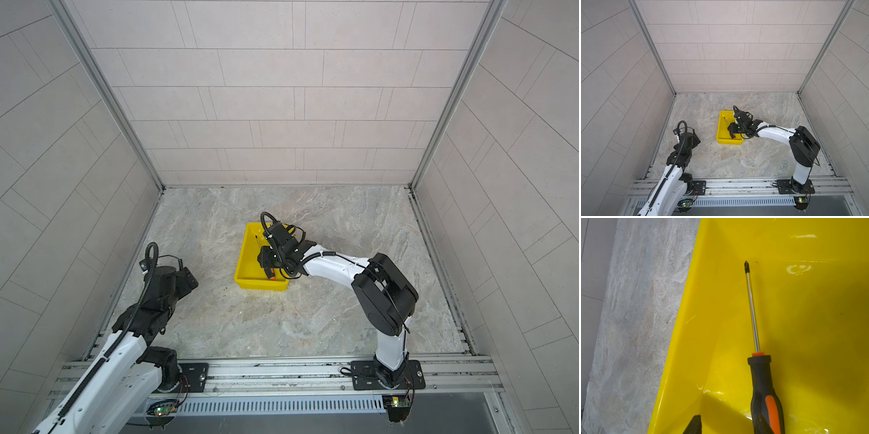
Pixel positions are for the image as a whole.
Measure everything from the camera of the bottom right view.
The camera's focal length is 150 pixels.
three-part gripper move to the yellow bin at (840, 337) ... 96 mm to the right; 16 mm up; 50 mm forward
the screwdriver at (763, 381) side relative to gripper (left/right) ... right
the screwdriver at (763, 381) distance to camera ... 135 mm
